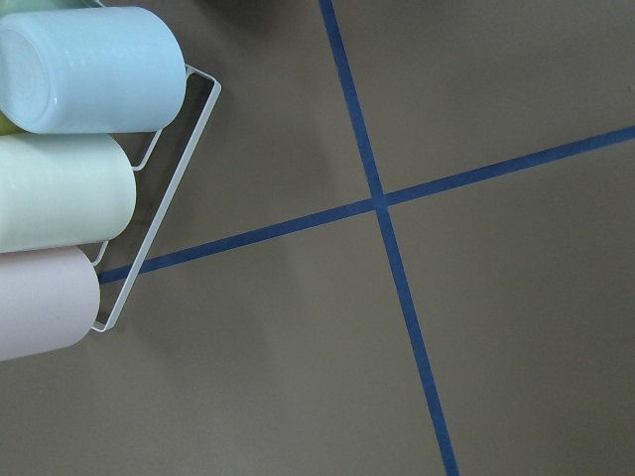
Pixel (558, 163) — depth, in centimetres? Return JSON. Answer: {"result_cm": 35.8}
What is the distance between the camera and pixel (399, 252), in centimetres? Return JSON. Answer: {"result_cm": 37.2}
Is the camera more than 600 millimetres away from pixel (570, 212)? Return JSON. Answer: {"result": false}
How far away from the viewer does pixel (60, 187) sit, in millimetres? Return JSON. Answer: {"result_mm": 260}
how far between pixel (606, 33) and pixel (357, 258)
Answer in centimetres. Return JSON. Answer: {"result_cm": 25.8}
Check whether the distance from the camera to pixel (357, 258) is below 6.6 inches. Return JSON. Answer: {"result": false}
